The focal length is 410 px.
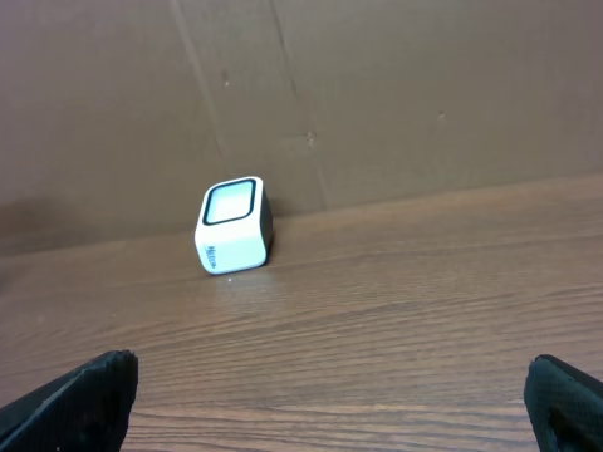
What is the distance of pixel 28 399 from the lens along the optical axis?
0.072 meters

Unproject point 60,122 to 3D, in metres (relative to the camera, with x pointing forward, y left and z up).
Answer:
(0.716, 0.404, 0.175)

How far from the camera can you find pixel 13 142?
76.4 cm

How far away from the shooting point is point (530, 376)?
9.0 cm

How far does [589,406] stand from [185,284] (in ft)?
1.745

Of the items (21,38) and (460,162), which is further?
(21,38)

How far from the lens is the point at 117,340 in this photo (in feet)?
1.570

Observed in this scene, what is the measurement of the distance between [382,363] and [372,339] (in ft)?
0.100

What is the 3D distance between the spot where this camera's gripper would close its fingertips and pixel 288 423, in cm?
24.4

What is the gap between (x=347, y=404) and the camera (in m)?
0.308

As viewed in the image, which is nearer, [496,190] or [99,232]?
[496,190]

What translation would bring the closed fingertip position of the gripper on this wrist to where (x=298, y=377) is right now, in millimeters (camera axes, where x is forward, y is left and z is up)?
(253, 9, -94)

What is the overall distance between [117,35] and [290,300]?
18.62 inches

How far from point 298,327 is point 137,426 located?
161mm

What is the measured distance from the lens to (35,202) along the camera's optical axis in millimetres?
818

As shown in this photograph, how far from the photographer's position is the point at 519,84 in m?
0.502

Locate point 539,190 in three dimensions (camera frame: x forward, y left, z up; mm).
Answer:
(522, -320, 48)

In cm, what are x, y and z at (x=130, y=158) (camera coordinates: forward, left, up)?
(71.3, 28.9, 11.4)

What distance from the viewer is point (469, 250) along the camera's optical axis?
1.459 feet

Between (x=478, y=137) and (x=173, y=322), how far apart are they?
46.0 cm

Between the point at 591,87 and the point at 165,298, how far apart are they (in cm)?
60.5

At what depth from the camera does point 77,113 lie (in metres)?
0.699

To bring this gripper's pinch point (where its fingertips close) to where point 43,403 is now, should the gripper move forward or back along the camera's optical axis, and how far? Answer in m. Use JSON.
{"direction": "back", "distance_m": 0.024}

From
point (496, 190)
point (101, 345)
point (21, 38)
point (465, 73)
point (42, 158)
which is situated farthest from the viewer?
point (42, 158)

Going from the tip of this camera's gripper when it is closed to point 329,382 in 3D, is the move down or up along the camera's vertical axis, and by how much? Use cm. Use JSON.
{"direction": "down", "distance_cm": 9.4}

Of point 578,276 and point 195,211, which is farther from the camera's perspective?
point 195,211

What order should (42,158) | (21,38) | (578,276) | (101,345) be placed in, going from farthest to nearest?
(42,158) → (21,38) → (101,345) → (578,276)
